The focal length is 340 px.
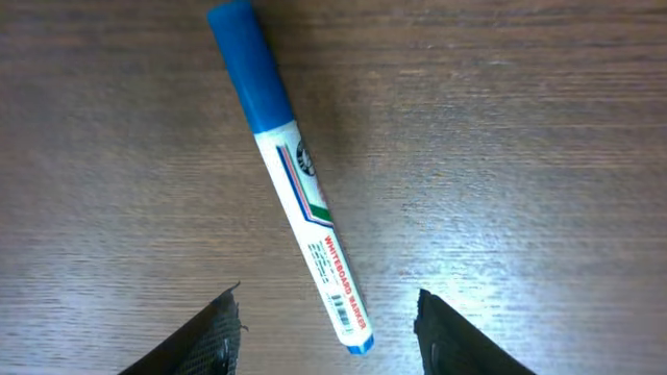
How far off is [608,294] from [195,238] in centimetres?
18.4

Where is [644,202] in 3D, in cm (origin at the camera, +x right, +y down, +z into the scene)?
(12.6, 0.7, 13.5)

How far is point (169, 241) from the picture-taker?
14.5 centimetres

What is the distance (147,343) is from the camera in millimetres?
165

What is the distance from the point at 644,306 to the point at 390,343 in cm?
11.6

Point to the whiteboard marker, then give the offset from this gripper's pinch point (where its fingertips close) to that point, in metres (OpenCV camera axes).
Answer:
(300,188), offset (-0.010, -0.034, 0.024)

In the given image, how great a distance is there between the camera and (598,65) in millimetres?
117

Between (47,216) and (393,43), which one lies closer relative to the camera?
(393,43)

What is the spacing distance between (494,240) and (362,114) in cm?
7.7

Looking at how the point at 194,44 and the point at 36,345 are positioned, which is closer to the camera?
the point at 194,44

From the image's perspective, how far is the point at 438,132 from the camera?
12.7 cm

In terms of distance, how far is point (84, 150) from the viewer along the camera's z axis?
132mm

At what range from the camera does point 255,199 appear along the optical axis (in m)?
0.137

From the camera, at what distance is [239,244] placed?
0.145 metres

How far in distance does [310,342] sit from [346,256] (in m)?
0.051

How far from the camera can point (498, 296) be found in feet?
0.497

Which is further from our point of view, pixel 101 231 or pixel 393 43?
pixel 101 231

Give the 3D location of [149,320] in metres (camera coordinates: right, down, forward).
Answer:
(-0.086, 0.064, 0.160)
